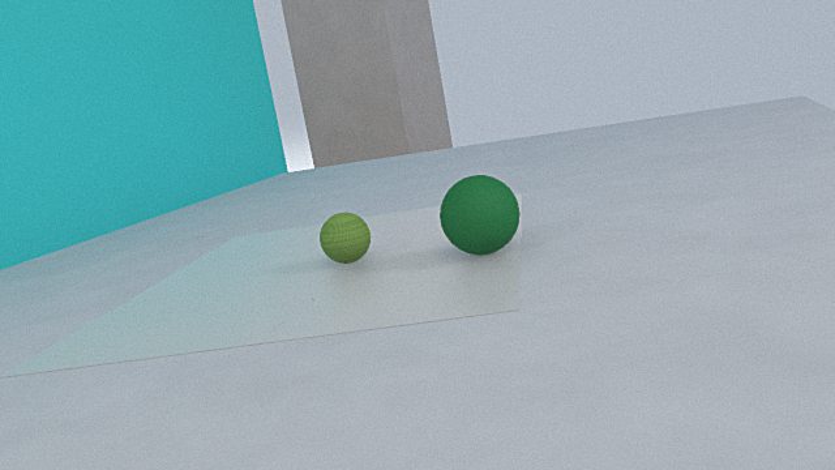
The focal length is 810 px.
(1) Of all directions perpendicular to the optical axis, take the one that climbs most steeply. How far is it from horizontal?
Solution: 80°
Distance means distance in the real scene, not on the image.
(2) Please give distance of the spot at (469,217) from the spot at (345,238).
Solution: 0.110 meters
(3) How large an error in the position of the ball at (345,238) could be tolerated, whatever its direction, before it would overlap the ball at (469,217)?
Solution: 0.067 meters
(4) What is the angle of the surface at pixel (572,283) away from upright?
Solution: 90°
